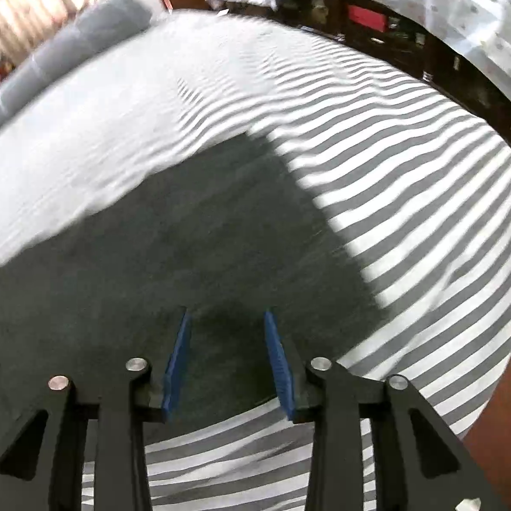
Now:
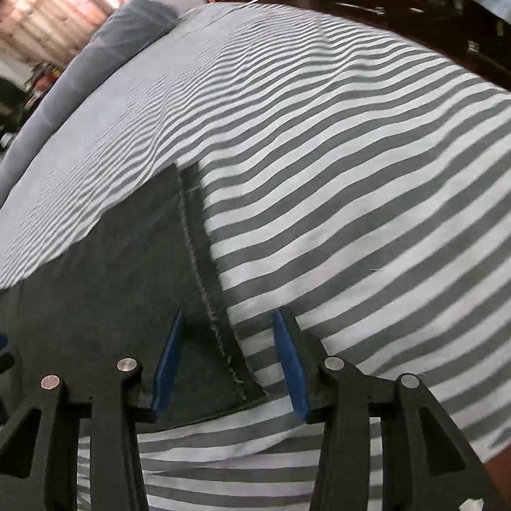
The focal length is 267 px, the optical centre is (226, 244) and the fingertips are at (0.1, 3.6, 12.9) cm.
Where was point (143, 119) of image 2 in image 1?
[157, 101]
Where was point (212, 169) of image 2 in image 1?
[284, 142]
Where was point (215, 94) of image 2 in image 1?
[252, 85]
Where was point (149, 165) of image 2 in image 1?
[191, 136]
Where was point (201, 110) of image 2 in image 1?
[247, 94]
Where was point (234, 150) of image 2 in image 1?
[296, 130]
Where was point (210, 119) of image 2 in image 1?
[259, 104]
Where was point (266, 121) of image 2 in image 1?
[316, 113]
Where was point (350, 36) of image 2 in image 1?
[354, 60]
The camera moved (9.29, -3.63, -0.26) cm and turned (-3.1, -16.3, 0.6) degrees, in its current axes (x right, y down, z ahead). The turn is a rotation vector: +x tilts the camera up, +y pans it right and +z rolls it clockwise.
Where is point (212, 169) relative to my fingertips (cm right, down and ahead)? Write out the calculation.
In image 1: (284, 142)
Lens distortion: small
Without the rotation = (284, 142) rotated by (3.1, 16.3, -0.6) degrees = (373, 111)
Disparity in x = 373 - 212 = 161 px
Pixels from centre = 373 - 226 = 147 px
Depth = (focal length * move right - pixels from centre * move ahead) / disparity = (267 * 9.29 - 147 * (-0.26)) / 161 = (2480.43 - (-38.22)) / 161 = 2518.65 / 161 = 15.6 cm
Right of the camera: about -0.9 cm
Down from the camera: about -4.6 cm
From the fingertips = (right, down, depth) - fingertips = (-0.9, -4.6, 15.6) - (0.1, 3.6, 12.9) = (-1.0, -8.2, 2.7) cm
Between the fingers? no
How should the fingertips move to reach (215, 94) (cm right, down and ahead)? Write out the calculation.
In image 1: (252, 85)
Lens distortion: significant, but it mostly cancels in the depth
Without the rotation = (252, 85) rotated by (3.1, 16.3, -0.6) degrees = (334, 51)
Disparity in x = 334 - 215 = 119 px
Pixels from centre = 334 - 226 = 108 px
Depth = (focal length * move right - pixels from centre * move ahead) / disparity = (267 * 9.29 - 108 * (-0.26)) / 119 = (2480.43 - (-28.08)) / 119 = 2508.51 / 119 = 21.1 cm
Right of the camera: about -1.0 cm
Down from the camera: about -13.4 cm
From the fingertips = (right, down, depth) - fingertips = (-1.0, -13.4, 21.1) - (0.1, 3.6, 12.9) = (-1.1, -17.0, 8.2) cm
Between the fingers? no
